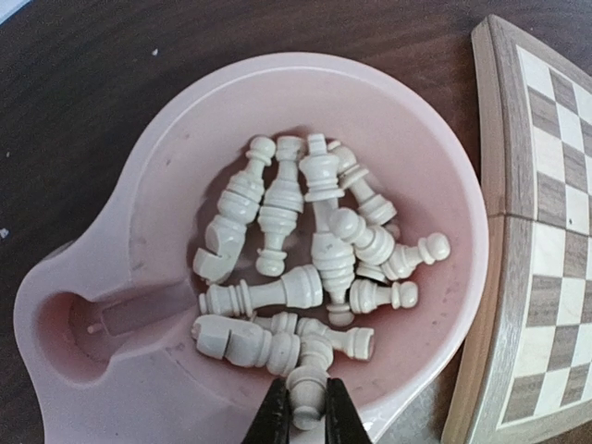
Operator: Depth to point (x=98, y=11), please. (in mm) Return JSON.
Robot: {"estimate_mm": 139}
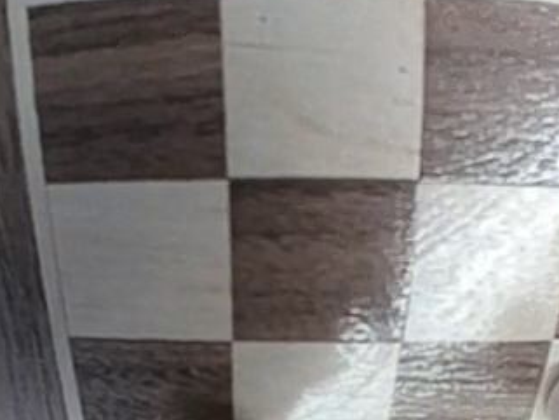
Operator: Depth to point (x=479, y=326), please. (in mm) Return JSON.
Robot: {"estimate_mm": 102}
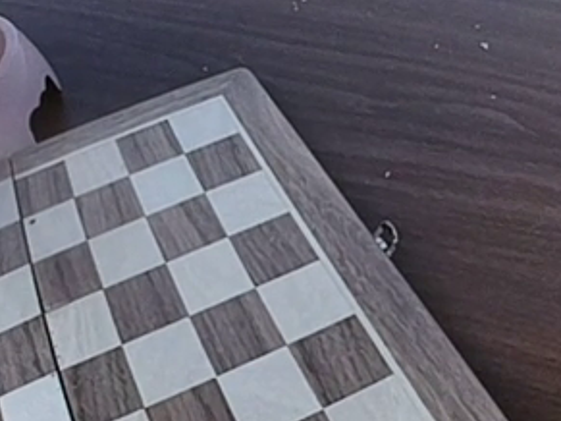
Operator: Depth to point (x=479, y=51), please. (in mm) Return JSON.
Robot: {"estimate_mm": 403}
